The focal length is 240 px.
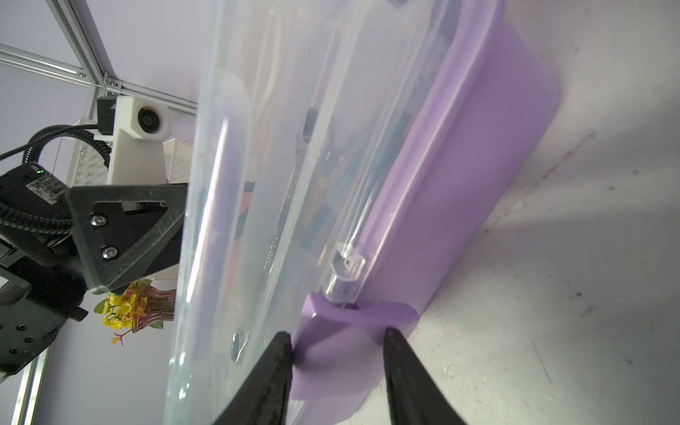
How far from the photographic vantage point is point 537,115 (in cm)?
9.6

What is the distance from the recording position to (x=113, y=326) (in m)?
0.50

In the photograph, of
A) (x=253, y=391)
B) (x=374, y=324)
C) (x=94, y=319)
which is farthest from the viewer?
(x=94, y=319)

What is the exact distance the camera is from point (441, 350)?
0.14 metres

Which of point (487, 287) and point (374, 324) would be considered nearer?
point (374, 324)

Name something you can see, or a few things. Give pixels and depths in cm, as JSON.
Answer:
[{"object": "purple latch", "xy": [338, 353], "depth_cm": 9.1}]

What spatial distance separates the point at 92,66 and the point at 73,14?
14.8 centimetres

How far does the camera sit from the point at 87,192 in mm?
163

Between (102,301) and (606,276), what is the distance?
768 mm

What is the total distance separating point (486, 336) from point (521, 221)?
0.178 ft

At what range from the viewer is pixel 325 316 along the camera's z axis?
82mm

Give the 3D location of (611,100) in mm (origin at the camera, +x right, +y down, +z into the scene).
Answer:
(100, -37, 86)

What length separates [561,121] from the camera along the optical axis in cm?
9.8

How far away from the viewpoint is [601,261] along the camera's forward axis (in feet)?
0.28

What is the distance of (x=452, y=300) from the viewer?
13.2cm

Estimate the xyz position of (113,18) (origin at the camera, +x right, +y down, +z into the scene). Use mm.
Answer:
(-470, -376, 501)

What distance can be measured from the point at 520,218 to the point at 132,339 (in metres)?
0.85

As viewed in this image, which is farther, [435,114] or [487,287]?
[487,287]
